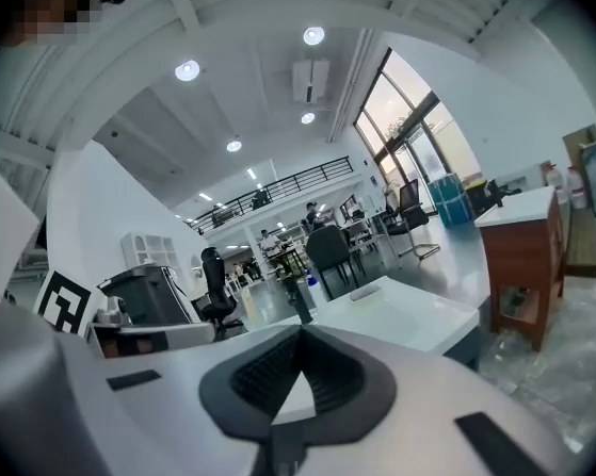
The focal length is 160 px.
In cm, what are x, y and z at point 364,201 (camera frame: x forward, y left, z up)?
(554.6, -239.4, 133.5)

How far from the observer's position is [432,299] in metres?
0.29

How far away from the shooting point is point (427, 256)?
1.58 m

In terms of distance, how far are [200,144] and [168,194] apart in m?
2.40

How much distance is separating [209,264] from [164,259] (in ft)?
4.23

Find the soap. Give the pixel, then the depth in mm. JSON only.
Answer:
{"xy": [364, 292], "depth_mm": 499}

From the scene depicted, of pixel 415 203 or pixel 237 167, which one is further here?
pixel 237 167

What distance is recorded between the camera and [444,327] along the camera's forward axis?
19.9 cm

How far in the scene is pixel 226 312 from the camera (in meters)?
1.63

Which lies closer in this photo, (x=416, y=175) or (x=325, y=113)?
(x=416, y=175)

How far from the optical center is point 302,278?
336.0cm

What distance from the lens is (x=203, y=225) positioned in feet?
19.23

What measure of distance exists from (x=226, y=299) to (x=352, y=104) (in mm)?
5960

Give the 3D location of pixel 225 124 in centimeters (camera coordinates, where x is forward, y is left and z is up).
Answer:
(426.2, 228.1, 358.8)

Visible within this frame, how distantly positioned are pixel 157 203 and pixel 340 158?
5925mm

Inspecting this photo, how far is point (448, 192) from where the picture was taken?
196.8 centimetres

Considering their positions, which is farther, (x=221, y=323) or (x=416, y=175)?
(x=416, y=175)

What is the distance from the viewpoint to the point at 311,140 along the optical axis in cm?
571.5
